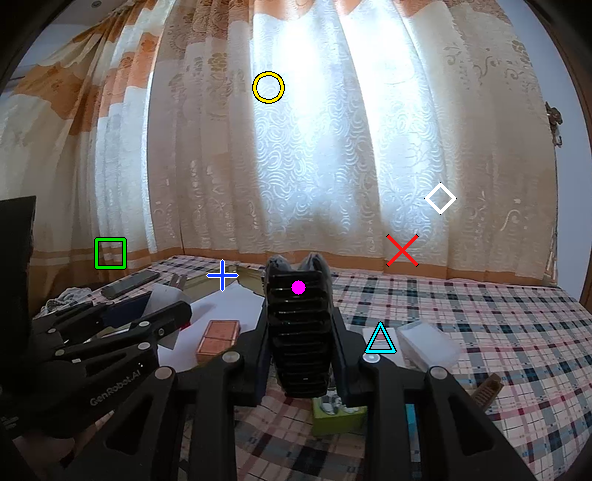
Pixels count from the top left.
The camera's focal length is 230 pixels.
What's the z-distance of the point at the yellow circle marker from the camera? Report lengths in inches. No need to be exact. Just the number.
16
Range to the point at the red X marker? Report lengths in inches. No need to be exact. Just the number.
18
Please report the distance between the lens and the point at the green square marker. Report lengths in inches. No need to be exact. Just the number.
32
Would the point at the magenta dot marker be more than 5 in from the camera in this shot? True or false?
false
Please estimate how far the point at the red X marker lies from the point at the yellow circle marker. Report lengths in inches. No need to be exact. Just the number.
19
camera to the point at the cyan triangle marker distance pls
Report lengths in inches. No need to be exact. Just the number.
9
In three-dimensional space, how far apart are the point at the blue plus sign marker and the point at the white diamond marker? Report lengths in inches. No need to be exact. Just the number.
17
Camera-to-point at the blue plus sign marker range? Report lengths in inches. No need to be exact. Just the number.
16
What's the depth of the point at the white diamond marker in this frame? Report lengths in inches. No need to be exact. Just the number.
15
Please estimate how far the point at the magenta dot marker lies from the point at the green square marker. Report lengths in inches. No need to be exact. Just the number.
46
